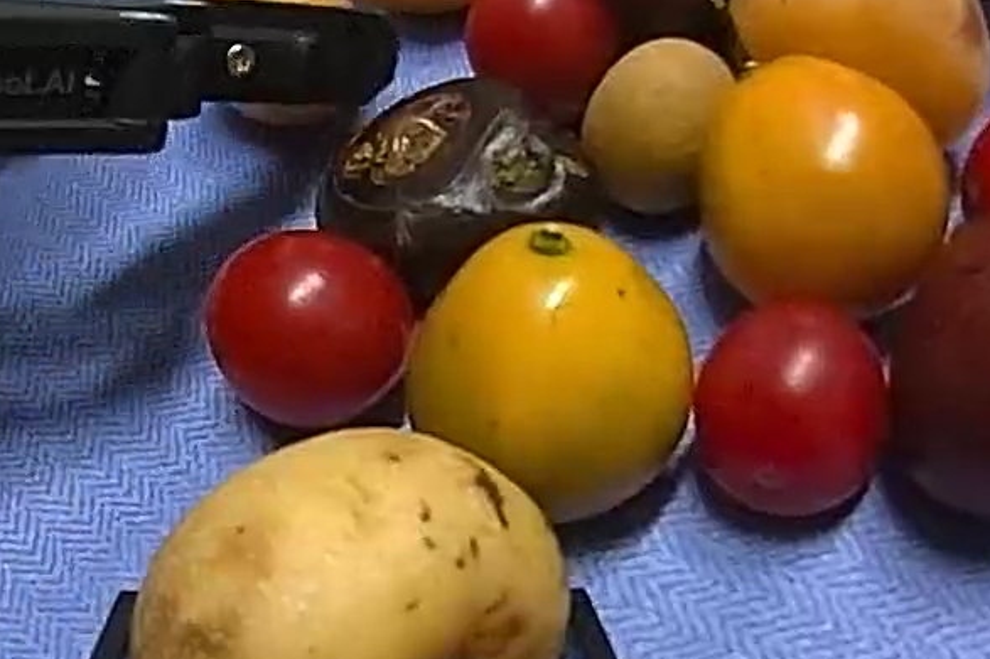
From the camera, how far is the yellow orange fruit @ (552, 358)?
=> About 12.1cm.
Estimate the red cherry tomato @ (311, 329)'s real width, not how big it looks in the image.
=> About 3.0cm.
